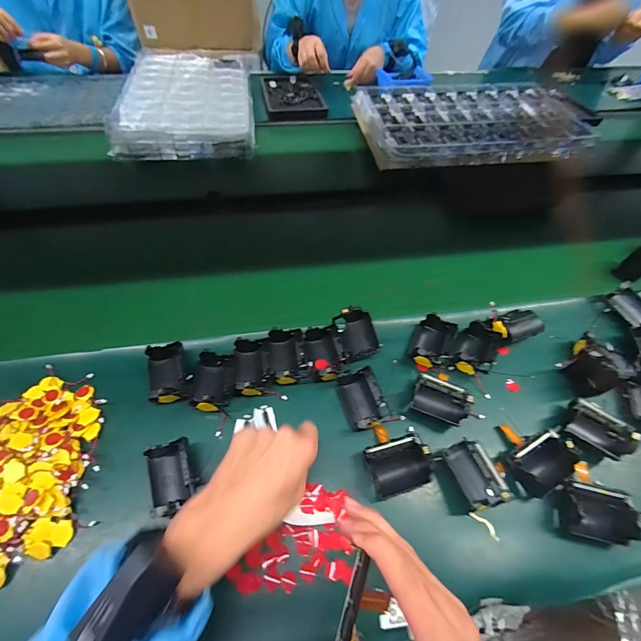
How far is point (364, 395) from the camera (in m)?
0.423
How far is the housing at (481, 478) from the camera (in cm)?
40.3
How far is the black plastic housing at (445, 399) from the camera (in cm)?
44.6
